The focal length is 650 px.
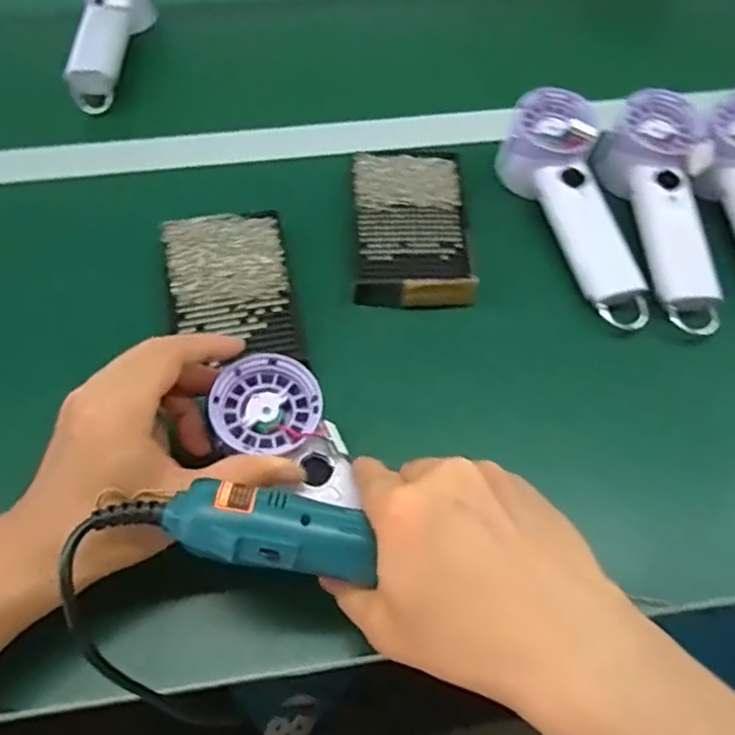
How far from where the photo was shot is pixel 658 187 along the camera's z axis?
1.630 ft

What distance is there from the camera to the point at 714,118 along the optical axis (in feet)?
1.714

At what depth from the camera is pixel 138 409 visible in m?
0.315

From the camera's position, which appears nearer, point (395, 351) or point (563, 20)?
point (395, 351)

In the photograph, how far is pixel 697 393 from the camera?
530mm

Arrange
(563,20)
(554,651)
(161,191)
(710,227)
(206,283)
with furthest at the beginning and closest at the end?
(563,20) → (161,191) → (710,227) → (206,283) → (554,651)

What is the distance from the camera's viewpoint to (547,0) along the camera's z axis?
1141 mm

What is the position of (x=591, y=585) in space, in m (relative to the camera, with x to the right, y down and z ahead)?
(0.090, 0.087, 0.263)

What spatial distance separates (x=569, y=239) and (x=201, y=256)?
0.272 m

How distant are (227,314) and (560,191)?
0.874 ft

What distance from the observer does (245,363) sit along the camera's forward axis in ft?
1.245

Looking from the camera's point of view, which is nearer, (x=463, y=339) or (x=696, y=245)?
(x=696, y=245)

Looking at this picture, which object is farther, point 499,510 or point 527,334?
point 527,334

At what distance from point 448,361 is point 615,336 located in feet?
0.462

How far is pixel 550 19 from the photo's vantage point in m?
1.161

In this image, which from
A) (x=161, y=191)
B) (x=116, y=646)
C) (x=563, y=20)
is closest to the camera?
(x=116, y=646)

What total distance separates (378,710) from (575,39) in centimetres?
115.8

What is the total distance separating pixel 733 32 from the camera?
115.2 centimetres

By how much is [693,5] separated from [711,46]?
8.1 centimetres

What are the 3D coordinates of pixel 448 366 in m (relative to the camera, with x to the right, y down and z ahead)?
(0.071, -0.001, 0.578)

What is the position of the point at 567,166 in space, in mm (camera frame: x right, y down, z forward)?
(154, -155, 501)

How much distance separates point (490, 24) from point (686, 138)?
0.774m

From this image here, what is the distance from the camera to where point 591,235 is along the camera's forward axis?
0.482 m
